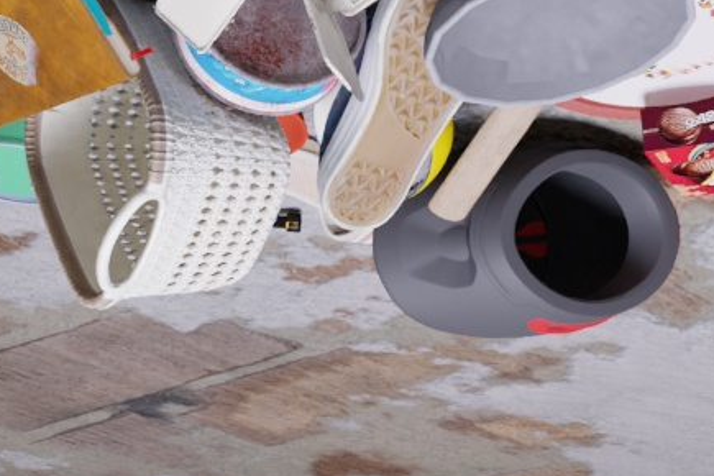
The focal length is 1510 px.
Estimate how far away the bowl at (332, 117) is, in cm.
121.2
